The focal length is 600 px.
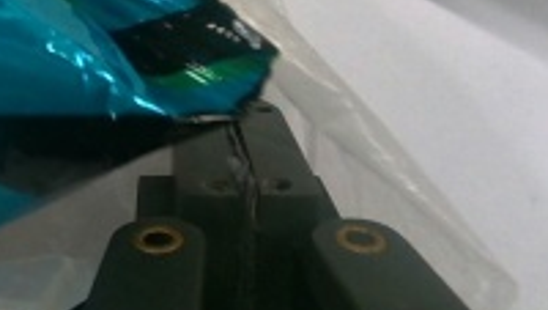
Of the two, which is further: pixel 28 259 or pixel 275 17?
pixel 275 17

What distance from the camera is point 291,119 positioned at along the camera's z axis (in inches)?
4.28

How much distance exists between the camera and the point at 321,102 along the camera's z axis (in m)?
0.102

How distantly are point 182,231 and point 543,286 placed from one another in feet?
0.238

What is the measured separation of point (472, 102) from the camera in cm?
12.2

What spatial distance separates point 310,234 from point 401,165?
0.038m

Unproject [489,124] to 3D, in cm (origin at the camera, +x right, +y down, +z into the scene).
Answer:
(4.0, -0.6, 12.1)

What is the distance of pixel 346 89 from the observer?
111 millimetres

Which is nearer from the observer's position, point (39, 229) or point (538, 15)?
point (39, 229)

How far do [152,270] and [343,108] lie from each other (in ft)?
0.169

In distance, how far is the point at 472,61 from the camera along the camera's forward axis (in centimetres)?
12.4

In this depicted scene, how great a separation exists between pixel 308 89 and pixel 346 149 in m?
0.012

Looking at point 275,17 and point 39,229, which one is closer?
point 39,229

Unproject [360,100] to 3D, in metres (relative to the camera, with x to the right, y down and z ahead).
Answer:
(0.015, -0.010, 0.114)

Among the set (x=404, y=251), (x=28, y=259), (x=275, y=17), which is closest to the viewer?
(x=404, y=251)

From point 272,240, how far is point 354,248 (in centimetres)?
1.2

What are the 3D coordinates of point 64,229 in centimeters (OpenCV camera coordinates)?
(-3.6, 1.3, 9.9)

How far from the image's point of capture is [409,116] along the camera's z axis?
121mm

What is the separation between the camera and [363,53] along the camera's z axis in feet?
0.407

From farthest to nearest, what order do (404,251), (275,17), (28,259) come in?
(275,17)
(28,259)
(404,251)

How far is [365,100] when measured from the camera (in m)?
0.117

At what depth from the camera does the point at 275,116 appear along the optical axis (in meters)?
0.106

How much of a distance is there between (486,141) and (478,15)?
0.026m
